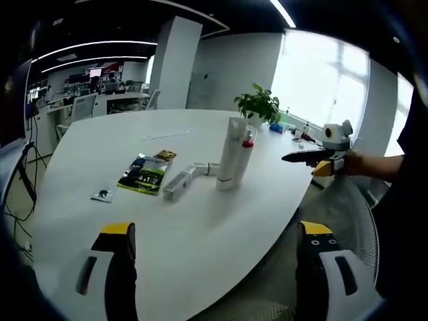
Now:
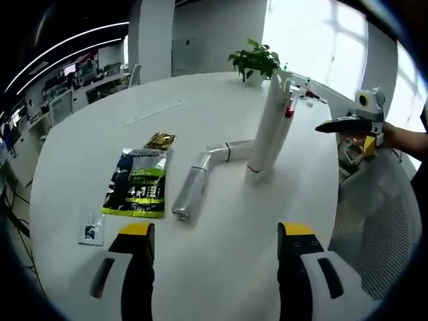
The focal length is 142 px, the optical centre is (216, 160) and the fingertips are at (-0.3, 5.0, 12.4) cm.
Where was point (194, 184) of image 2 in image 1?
[180, 181]
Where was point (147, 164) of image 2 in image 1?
[154, 166]
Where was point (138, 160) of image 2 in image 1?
[148, 162]
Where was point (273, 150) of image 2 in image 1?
[234, 169]
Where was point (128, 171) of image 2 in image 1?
[140, 167]
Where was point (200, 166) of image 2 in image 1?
[187, 172]
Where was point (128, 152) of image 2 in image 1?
[142, 156]
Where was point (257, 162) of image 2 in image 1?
[221, 174]
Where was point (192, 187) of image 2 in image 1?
[179, 182]
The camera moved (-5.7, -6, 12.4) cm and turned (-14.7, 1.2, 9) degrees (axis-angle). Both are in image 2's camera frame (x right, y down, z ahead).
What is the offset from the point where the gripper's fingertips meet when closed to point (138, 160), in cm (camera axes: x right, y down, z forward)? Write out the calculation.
Match in image 1: (148, 162)
Lens distortion: too large to triangulate
Depth by eye ≈ 25.8 cm
Right of the camera ≈ -16.1 cm
Down from the camera ≈ 0.0 cm
From the fingertips = (right, down, depth) - fingertips = (-16.1, 0.0, 25.8) - (-0.3, 5.0, 12.4) = (-15.8, -5.0, 13.4) cm
Between the fingers? no
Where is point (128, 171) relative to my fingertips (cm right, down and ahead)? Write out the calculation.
Match in image 1: (140, 167)
Lens distortion: large, but it has little effect on this depth
With the camera's turn undone = (140, 167) rotated by (14.7, -1.2, -9) degrees = (135, 143)
Disparity in y = 143 - 171 = -28 px
Pixels from centre = 143 - 160 = -17 px
Depth = (focal length × move down - pixels from centre × move ahead) / disparity = (142 × (-6) - (-17) × 12.4) / (-28) = (-852 - (-210.8)) / (-28) = -641.2 / (-28) = 22.9 cm
Right of the camera ≈ -16.6 cm
Down from the camera ≈ 2.1 cm
From the fingertips = (right, down, depth) - fingertips = (-16.6, 2.1, 22.9) - (-0.3, 5.0, 12.4) = (-16.3, -2.9, 10.5) cm
Between the fingers? no
